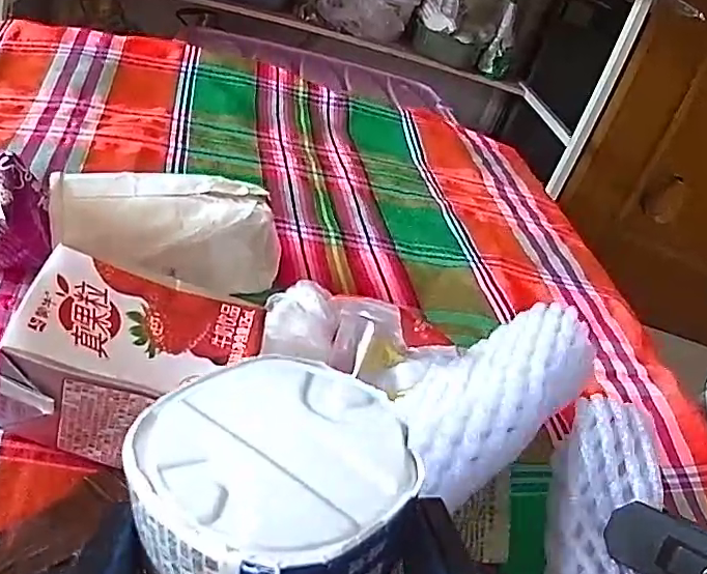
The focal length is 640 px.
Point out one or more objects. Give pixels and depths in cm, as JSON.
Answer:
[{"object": "white paper bag", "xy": [166, 228], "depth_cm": 22.1}, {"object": "strawberry milk carton", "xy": [114, 347], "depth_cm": 16.7}, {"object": "yoghurt cup", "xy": [280, 518], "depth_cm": 8.7}]

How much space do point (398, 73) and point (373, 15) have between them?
173 millimetres

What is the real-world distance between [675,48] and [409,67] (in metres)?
0.564

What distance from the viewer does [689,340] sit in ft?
5.104

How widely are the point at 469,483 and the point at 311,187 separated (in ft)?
0.711

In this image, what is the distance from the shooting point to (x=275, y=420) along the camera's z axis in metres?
0.105

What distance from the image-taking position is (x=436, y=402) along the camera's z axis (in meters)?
0.171

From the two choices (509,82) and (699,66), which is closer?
(699,66)

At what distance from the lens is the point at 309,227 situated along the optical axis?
314mm

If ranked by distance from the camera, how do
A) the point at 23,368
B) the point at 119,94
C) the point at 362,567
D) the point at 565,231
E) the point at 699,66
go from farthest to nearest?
the point at 699,66, the point at 565,231, the point at 119,94, the point at 23,368, the point at 362,567

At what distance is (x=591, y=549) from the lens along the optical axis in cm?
17.0

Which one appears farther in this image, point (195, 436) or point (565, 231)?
point (565, 231)

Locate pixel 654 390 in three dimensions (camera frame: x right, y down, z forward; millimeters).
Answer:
(159, 50, 305)

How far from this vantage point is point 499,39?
4.001ft

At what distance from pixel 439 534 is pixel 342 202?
0.260 m

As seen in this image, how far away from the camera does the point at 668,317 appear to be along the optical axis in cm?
149.7

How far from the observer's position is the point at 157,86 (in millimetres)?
380

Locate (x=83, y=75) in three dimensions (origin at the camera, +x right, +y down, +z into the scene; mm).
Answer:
(-164, -137, 359)
